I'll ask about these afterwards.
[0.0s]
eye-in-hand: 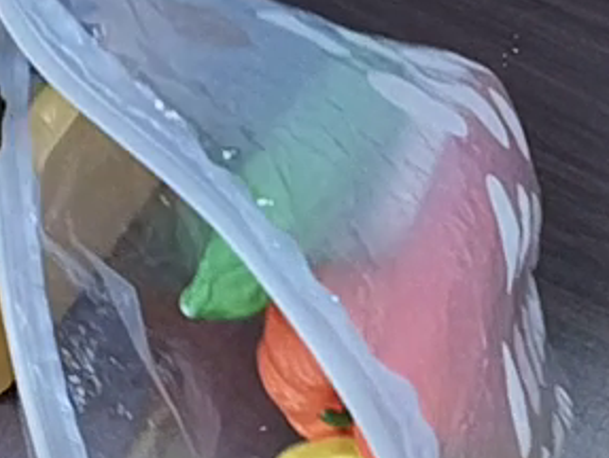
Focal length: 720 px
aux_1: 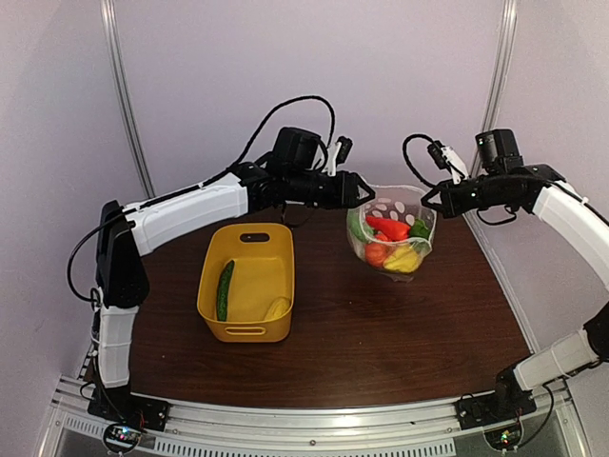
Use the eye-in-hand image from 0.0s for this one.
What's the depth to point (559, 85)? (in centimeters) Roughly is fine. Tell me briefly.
Approximately 43 centimeters.
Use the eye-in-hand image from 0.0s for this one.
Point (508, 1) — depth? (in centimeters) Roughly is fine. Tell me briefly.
That's 46 centimeters.
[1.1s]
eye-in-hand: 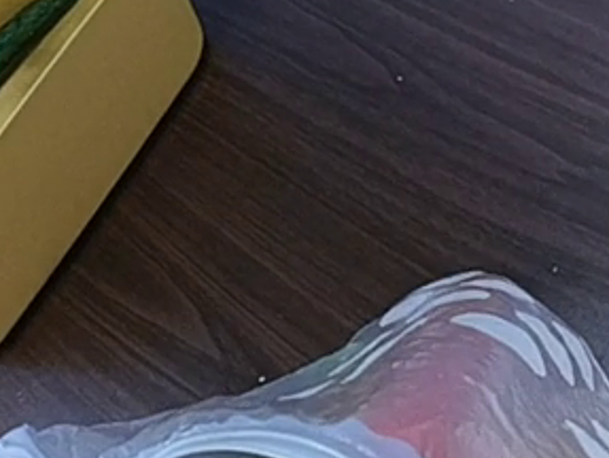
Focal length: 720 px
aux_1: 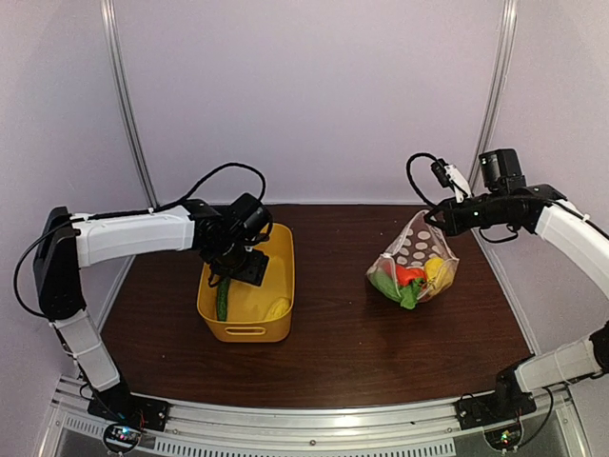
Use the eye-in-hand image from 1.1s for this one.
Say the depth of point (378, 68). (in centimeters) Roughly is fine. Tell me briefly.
Roughly 43 centimeters from the viewpoint.
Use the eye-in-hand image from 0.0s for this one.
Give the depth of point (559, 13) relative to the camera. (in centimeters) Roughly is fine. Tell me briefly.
The camera is 45 centimeters from point (559, 13).
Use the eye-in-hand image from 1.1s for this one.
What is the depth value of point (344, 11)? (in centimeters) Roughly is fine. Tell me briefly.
Its depth is about 45 centimeters.
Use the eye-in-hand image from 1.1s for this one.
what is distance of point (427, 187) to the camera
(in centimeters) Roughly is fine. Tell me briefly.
Maybe 39 centimeters.
